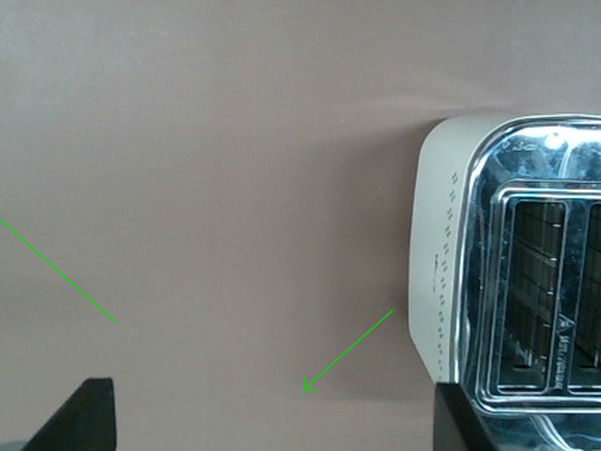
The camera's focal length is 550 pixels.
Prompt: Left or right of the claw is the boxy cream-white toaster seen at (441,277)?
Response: Aligning the TCP with the boxy cream-white toaster seen at (441,277) requires a shift to the right.

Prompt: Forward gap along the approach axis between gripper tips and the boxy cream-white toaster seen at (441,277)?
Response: Only counting the approach direction, the boxy cream-white toaster seen at (441,277) is forward of the fingertip plane by 25.0 centimetres.

